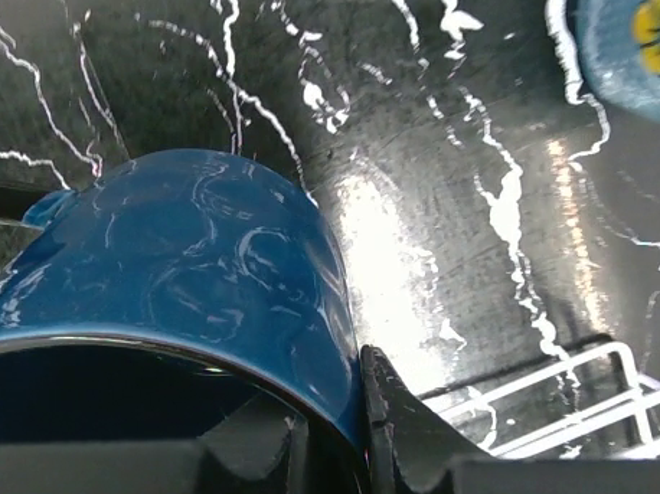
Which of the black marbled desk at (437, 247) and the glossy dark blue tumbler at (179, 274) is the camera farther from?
the black marbled desk
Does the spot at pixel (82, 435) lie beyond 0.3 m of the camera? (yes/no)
no
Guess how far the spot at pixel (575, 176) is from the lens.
0.212 m
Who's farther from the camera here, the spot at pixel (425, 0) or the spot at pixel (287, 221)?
the spot at pixel (425, 0)
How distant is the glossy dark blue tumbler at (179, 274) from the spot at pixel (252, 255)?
0.017 m
